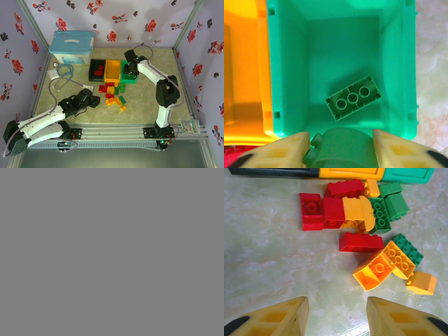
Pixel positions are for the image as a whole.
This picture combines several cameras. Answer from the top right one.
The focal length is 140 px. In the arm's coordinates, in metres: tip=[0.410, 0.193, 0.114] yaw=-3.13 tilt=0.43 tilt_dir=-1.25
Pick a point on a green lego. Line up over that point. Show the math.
Green lego: pixel (343, 147)
Where the gripper would land: (339, 137)
Gap right in the image ≈ 0.004 m
Gap up in the image ≈ 0.001 m
Image right, in the arm's axes = (cos(yaw), sin(yaw)) = (cos(-3.13), sin(-3.13)) = (-1.000, -0.012)
Image up, in the arm's axes = (-sin(yaw), cos(yaw)) = (0.012, -1.000)
Move = gap right × image right + gap up × image up = 0.004 × (-1.000, -0.012) + 0.001 × (0.012, -1.000) = (-0.004, -0.001) m
Target = tip + move = (0.410, 0.193) + (-0.004, -0.001) = (0.406, 0.192) m
Length of the move = √((-0.004)² + (-0.001)²) = 0.004 m
Lined up to begin with (within 0.02 m)? 0.004 < 0.02, so yes
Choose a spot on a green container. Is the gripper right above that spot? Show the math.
Green container: pixel (287, 70)
Where the gripper would land: (339, 137)
Gap right in the image ≈ -0.052 m
Gap up in the image ≈ 0.051 m
Image right, in the arm's axes = (cos(yaw), sin(yaw)) = (cos(-3.13), sin(-3.13)) = (-1.000, -0.012)
Image up, in the arm's axes = (-sin(yaw), cos(yaw)) = (0.012, -1.000)
Move = gap right × image right + gap up × image up = -0.052 × (-1.000, -0.012) + 0.051 × (0.012, -1.000) = (0.053, -0.050) m
Target = tip + move = (0.410, 0.193) + (0.053, -0.050) = (0.463, 0.143) m
Length of the move = √(0.053² + (-0.050)²) = 0.073 m
Lined up (within 0.02 m)? 0.073 ≥ 0.02, so no
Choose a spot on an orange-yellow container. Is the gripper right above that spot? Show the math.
Orange-yellow container: pixel (245, 70)
Where the gripper would land: (339, 137)
Gap right in the image ≈ -0.153 m
Gap up in the image ≈ 0.060 m
Image right, in the arm's axes = (cos(yaw), sin(yaw)) = (cos(-3.13), sin(-3.13)) = (-1.000, -0.012)
Image up, in the arm's axes = (-sin(yaw), cos(yaw)) = (0.012, -1.000)
Move = gap right × image right + gap up × image up = -0.153 × (-1.000, -0.012) + 0.060 × (0.012, -1.000) = (0.154, -0.058) m
Target = tip + move = (0.410, 0.193) + (0.154, -0.058) = (0.564, 0.135) m
Length of the move = √(0.154² + (-0.058)²) = 0.165 m
Lined up (within 0.02 m)? 0.165 ≥ 0.02, so no
